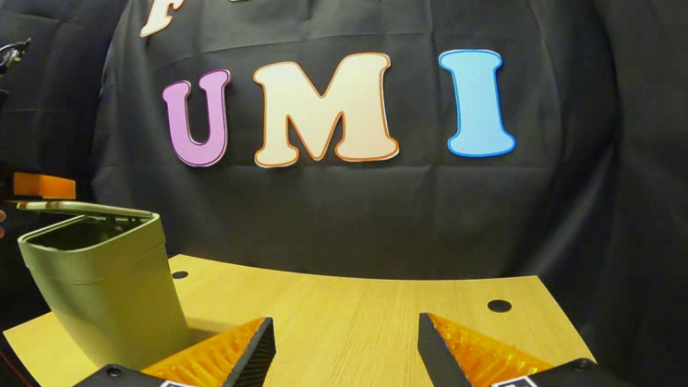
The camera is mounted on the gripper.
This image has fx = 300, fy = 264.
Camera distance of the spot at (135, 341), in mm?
294
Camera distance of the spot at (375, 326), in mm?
530
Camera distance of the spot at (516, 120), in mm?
605
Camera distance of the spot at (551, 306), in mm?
492
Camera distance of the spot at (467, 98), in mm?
626
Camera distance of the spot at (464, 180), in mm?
661
